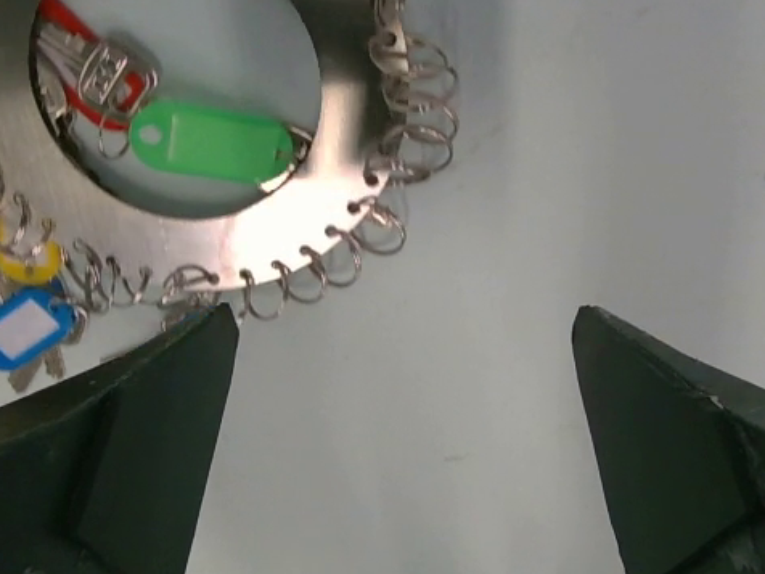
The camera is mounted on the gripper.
(1) Setting something down next to the green tag at [179, 137] but not between the green tag at [179, 137] and the yellow-tagged key at [36, 272], which side of the green tag at [179, 137] should it go, right or left?
Solution: right
(2) If this photo were turned upside down, would the green tag at [179, 137] show up to the right or left of the yellow-tagged key at [36, 272]?
Solution: left
